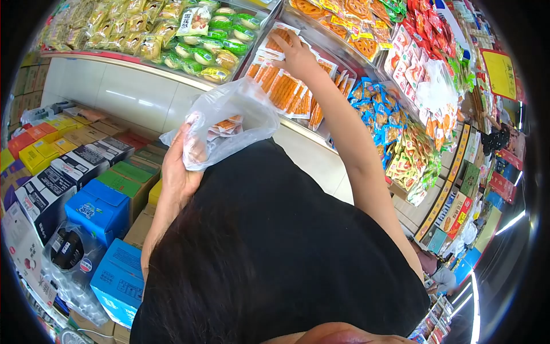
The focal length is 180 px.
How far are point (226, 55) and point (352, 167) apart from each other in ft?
1.320

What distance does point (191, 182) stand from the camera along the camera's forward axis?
0.856 feet

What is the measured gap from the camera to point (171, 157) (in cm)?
23.3

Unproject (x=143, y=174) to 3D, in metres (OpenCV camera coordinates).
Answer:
(-0.599, -0.010, 0.692)

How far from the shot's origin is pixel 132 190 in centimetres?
56.3

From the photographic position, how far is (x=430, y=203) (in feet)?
4.063

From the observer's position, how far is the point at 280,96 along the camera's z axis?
0.412m

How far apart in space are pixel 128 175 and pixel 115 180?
7.9 centimetres

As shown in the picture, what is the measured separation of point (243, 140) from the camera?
0.351m

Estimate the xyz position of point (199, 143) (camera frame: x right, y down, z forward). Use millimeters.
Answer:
(-106, -51, 257)

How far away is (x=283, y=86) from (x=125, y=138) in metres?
1.230

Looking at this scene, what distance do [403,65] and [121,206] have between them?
1.048 meters

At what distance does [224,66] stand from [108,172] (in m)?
0.717

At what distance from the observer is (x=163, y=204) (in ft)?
0.812

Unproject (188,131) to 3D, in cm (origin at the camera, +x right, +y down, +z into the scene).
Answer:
(-11.9, -6.7, 23.7)

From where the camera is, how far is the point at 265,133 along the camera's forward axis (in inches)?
16.84

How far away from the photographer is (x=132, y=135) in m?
1.020
